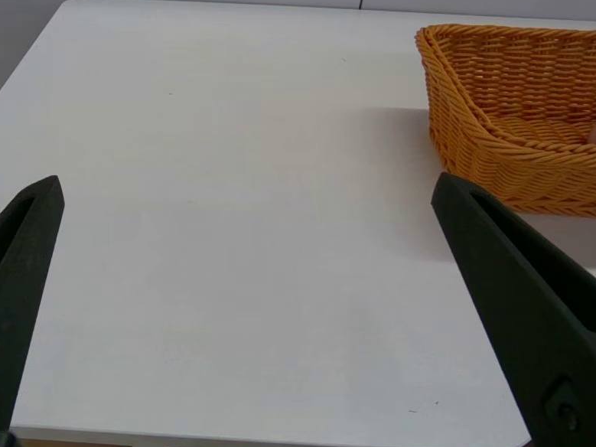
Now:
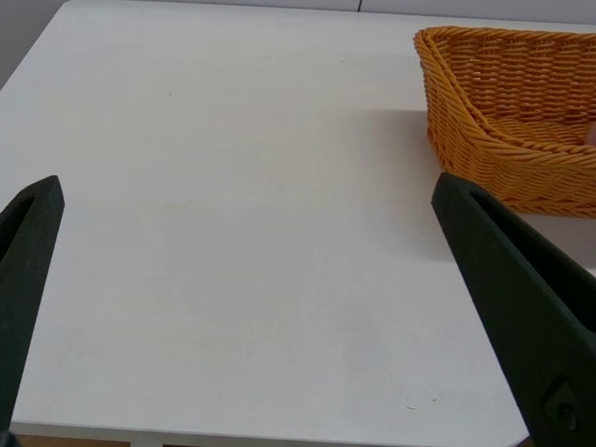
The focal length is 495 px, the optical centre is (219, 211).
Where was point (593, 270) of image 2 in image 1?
[594, 270]
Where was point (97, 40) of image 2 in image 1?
[97, 39]
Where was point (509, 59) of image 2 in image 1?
[511, 57]
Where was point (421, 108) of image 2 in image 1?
[423, 106]
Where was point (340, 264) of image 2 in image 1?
[341, 264]
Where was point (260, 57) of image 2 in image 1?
[261, 55]
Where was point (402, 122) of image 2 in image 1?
[403, 121]
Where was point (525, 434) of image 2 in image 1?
[528, 437]
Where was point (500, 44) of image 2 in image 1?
[503, 42]
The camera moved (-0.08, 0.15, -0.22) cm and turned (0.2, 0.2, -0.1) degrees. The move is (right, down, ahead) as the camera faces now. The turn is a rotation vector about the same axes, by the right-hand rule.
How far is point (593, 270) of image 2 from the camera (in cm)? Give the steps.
In image 1: (594, 270)
Lens distortion: small
Without the rotation = (594, 270) rotated by (-0.2, -0.2, 0.1) degrees = (591, 272)
Parallax in x = 591 - 593 = -2 px, too small to triangulate
Depth ~ 36.8 cm
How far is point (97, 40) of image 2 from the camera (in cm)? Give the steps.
In image 1: (97, 39)
Lens distortion: small
Without the rotation = (97, 39) rotated by (-0.2, -0.2, 0.1) degrees = (96, 41)
Parallax in x = 96 - 97 = -1 px, too small to triangulate
Depth ~ 58.7 cm
